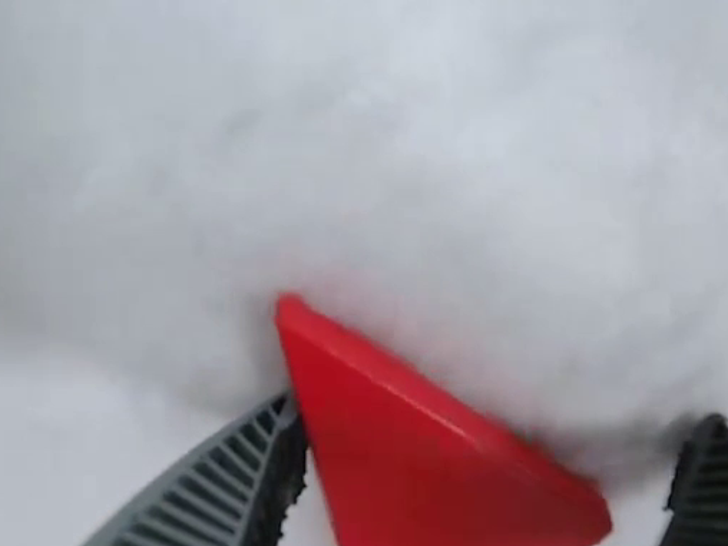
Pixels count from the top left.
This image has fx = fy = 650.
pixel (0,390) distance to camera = 11.1 centimeters
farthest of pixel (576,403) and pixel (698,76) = pixel (576,403)
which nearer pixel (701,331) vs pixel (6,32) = pixel (6,32)
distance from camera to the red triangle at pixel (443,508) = 11.3 centimeters
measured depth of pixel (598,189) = 10.0 centimeters
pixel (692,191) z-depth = 10.1 centimeters
